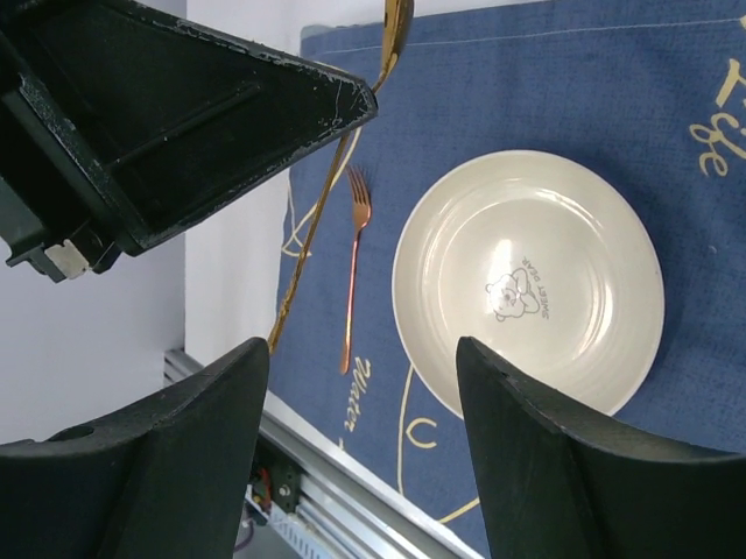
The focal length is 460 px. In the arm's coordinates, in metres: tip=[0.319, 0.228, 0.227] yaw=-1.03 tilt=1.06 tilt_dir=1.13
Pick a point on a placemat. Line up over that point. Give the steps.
Placemat: pixel (627, 87)
Spot straight below the gripper: (586, 302)
Error right in the image ≈ 0.023 m
Error up in the image ≈ 0.130 m
Image right, in the arm's axes = (cos(yaw), sin(yaw)) = (cos(-1.03), sin(-1.03)) = (0.515, -0.857)
Image up, in the arm's axes = (-sin(yaw), cos(yaw)) = (0.857, 0.515)
Move = error right × image right + error up × image up = 0.023 × (0.515, -0.857) + 0.130 × (0.857, 0.515) = (0.123, 0.047) m
Goal = tip + move = (0.319, 0.228) + (0.123, 0.047) = (0.442, 0.275) m
Distance to move = √(0.123² + 0.047²) = 0.132 m
Lined up to begin with (within 0.02 m)? 0.132 ≥ 0.02, so no
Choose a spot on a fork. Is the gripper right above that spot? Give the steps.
Fork: pixel (361, 198)
Spot straight below the gripper: (586, 302)
Error right in the image ≈ -0.208 m
Error up in the image ≈ 0.083 m
Image right, in the arm's axes = (cos(yaw), sin(yaw)) = (cos(-1.03), sin(-1.03)) = (0.515, -0.857)
Image up, in the arm's axes = (-sin(yaw), cos(yaw)) = (0.857, 0.515)
Move = error right × image right + error up × image up = -0.208 × (0.515, -0.857) + 0.083 × (0.857, 0.515) = (-0.036, 0.221) m
Goal = tip + move = (0.319, 0.228) + (-0.036, 0.221) = (0.283, 0.449) m
Distance to move = √((-0.036)² + 0.221²) = 0.224 m
Lined up (within 0.02 m)? 0.224 ≥ 0.02, so no
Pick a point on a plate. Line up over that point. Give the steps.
Plate: pixel (525, 255)
Spot straight below the gripper: (586, 302)
Error right in the image ≈ -0.043 m
Error up in the image ≈ 0.030 m
Image right, in the arm's axes = (cos(yaw), sin(yaw)) = (cos(-1.03), sin(-1.03)) = (0.515, -0.857)
Image up, in the arm's axes = (-sin(yaw), cos(yaw)) = (0.857, 0.515)
Move = error right × image right + error up × image up = -0.043 × (0.515, -0.857) + 0.030 × (0.857, 0.515) = (0.004, 0.052) m
Goal = tip + move = (0.319, 0.228) + (0.004, 0.052) = (0.323, 0.280) m
Distance to move = √(0.004² + 0.052²) = 0.052 m
Lined up to begin with (within 0.02 m)? 0.052 ≥ 0.02, so no
